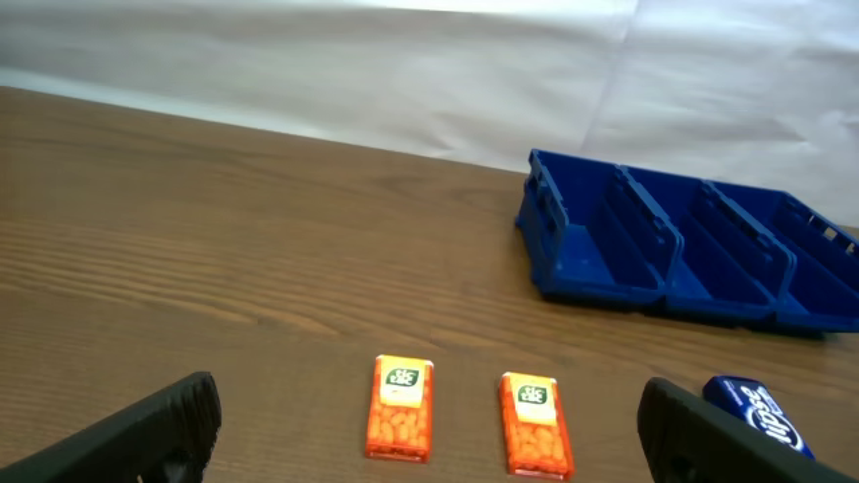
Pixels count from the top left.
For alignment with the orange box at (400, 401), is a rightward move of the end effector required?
no
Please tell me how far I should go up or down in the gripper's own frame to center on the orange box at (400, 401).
12.8 centimeters down
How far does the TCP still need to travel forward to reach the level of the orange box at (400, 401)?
11.9 centimeters
